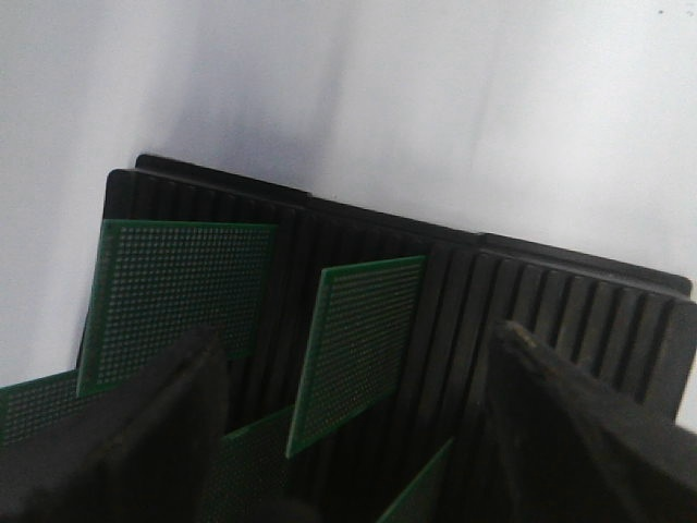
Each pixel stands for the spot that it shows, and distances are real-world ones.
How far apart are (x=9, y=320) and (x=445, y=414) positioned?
0.237 meters

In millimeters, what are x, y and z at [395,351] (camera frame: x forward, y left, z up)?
(226, -20, -48)

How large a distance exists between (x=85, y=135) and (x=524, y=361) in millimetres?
267

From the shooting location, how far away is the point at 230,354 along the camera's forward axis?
9.07 inches

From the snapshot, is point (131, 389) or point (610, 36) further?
point (610, 36)

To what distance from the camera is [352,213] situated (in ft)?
0.815

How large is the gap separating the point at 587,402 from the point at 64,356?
282mm

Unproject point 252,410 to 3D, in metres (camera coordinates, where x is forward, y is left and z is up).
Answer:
(0.244, 0.044, -0.079)

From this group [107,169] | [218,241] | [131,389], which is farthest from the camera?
[107,169]

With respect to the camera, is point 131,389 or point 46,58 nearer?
point 131,389

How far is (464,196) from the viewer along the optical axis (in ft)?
0.842

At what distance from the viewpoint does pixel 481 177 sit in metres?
0.255

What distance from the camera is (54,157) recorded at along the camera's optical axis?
0.290 meters

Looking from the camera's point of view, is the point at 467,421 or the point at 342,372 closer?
the point at 342,372

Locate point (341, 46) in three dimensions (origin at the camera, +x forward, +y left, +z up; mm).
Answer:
(266, 4, 95)

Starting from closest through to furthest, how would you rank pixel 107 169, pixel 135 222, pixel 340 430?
pixel 135 222 < pixel 340 430 < pixel 107 169

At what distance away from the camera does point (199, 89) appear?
277 mm

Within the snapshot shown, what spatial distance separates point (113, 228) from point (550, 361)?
139 millimetres

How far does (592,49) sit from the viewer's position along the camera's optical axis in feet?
0.813

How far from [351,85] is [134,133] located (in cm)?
11.7

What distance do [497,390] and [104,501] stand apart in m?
0.075

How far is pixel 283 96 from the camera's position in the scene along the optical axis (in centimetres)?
27.1

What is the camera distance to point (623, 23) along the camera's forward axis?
0.807ft
